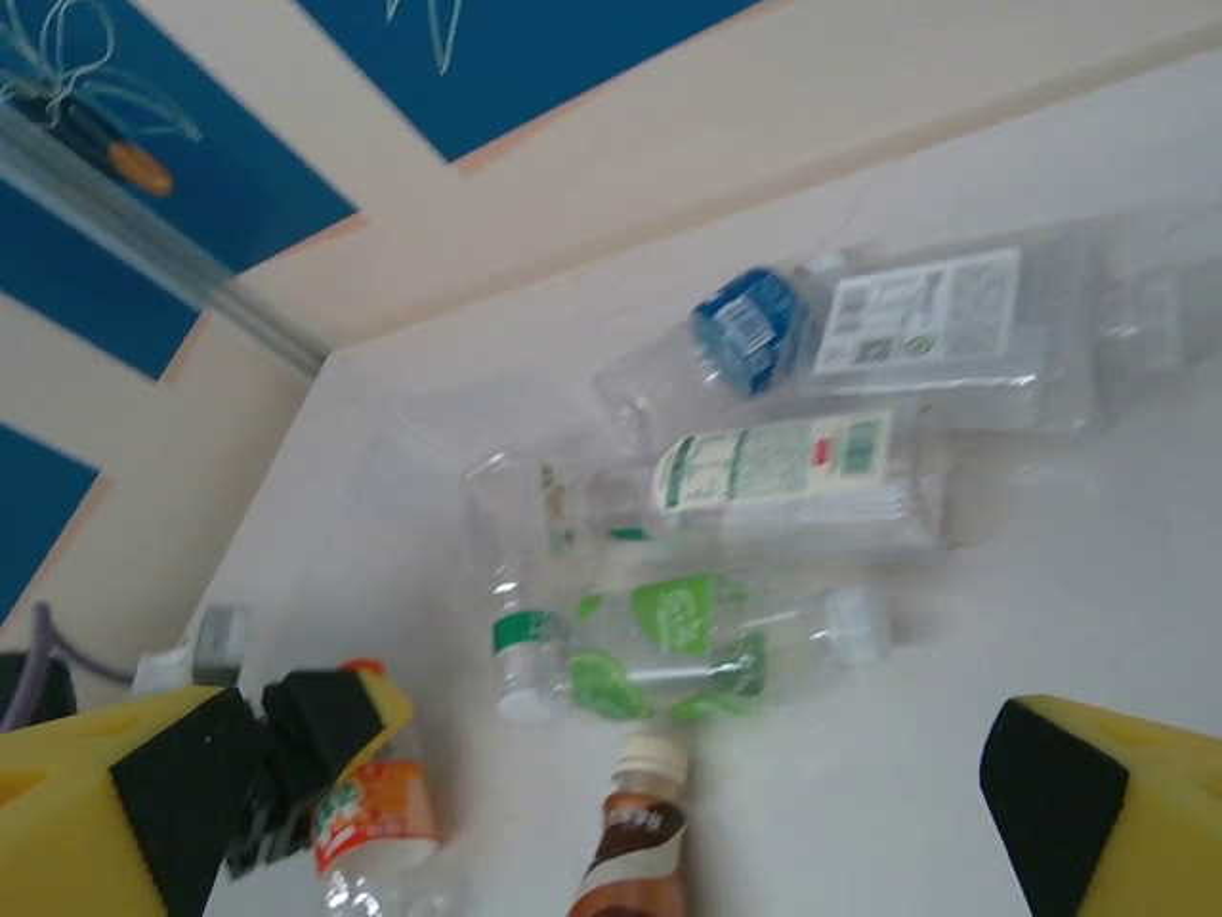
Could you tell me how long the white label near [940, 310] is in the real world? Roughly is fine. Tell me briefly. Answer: About 3 in.
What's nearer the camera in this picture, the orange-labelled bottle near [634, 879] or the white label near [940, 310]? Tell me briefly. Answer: the orange-labelled bottle
